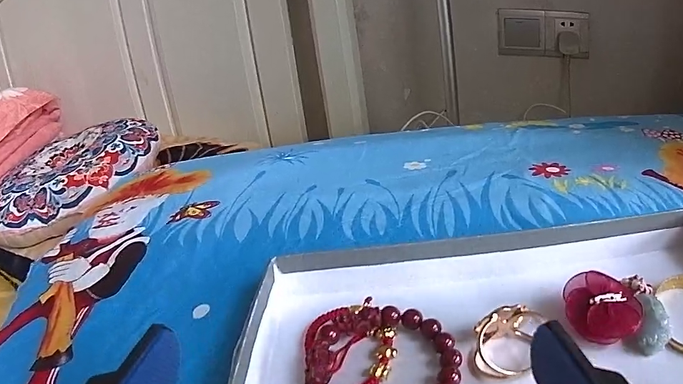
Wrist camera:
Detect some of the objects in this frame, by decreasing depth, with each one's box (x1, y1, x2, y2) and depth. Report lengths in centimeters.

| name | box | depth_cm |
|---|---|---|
| gold ring-shaped jewelry | [473, 305, 546, 380] | 20.6 |
| red fabric flower | [564, 271, 643, 344] | 19.8 |

